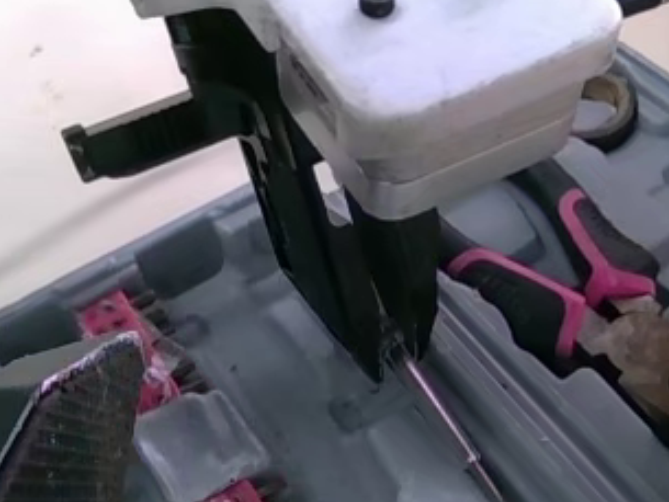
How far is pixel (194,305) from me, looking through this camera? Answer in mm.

Approximately 274 millimeters

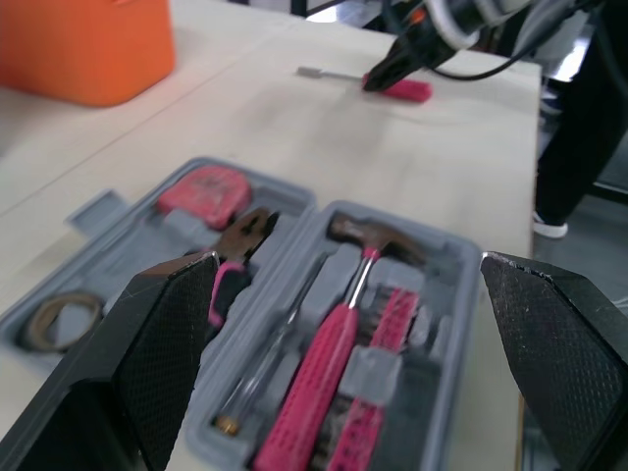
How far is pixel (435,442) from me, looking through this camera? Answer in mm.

Approximately 188 millimeters

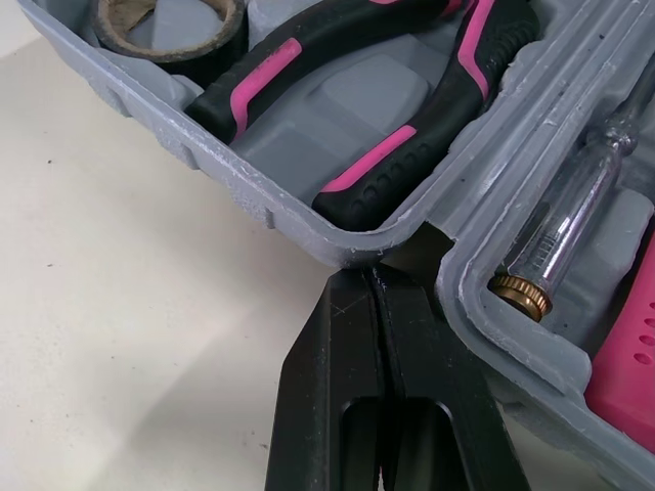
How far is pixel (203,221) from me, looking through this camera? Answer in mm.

Approximately 106 millimeters

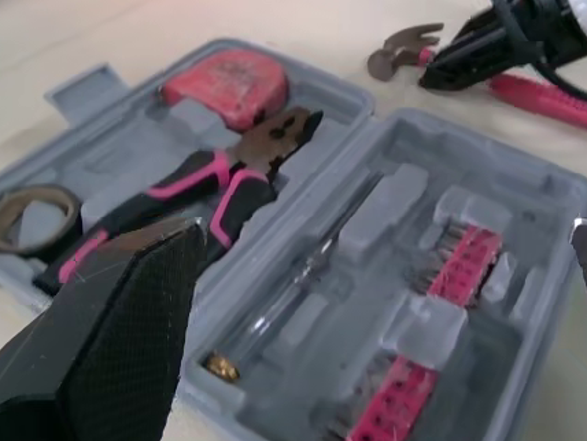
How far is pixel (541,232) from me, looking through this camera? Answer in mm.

Approximately 256 millimeters

